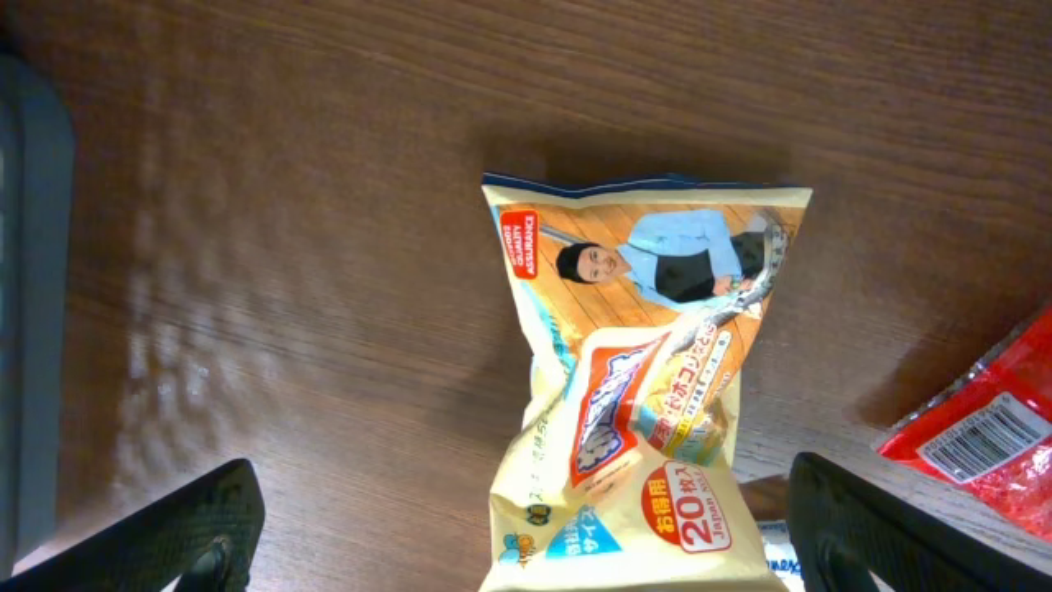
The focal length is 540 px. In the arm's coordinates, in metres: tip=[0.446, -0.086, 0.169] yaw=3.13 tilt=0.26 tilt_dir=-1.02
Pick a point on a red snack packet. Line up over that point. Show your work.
Red snack packet: pixel (973, 441)
Where the gripper would land: (569, 311)
Gap right in the picture ~ 0.178 m
Gap up in the picture ~ -0.060 m
Picture right, in the arm's axes = (cos(yaw), sin(yaw)) = (cos(3.13), sin(3.13)) = (-1.000, 0.012)
Picture up, in the arm's axes = (-sin(yaw), cos(yaw)) = (-0.012, -1.000)
Move = gap right * picture right + gap up * picture up = 0.178 * (-1.000, 0.012) + (-0.060) * (-0.012, -1.000) = (-0.177, 0.062) m
Goal = tip + move = (0.446, -0.086) + (-0.177, 0.062) = (0.269, -0.024) m
Length of the move = sqrt((-0.177)**2 + 0.062**2) = 0.188 m
Lined up to begin with (within 0.02 m)? 0.188 >= 0.02, so no
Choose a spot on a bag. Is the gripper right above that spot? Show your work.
Bag: pixel (645, 257)
Where the gripper would land: (569, 311)
Gap right in the picture ~ 0.029 m
Gap up in the picture ~ 0.020 m
Picture right, in the arm's axes = (cos(yaw), sin(yaw)) = (cos(3.13), sin(3.13)) = (-1.000, 0.012)
Picture up, in the arm's axes = (-sin(yaw), cos(yaw)) = (-0.012, -1.000)
Move = gap right * picture right + gap up * picture up = 0.029 * (-1.000, 0.012) + 0.020 * (-0.012, -1.000) = (-0.029, -0.020) m
Goal = tip + move = (0.446, -0.086) + (-0.029, -0.020) = (0.417, -0.106) m
Length of the move = sqrt((-0.029)**2 + (-0.020)**2) = 0.035 m
Lined up (within 0.02 m)? 0.035 >= 0.02, so no
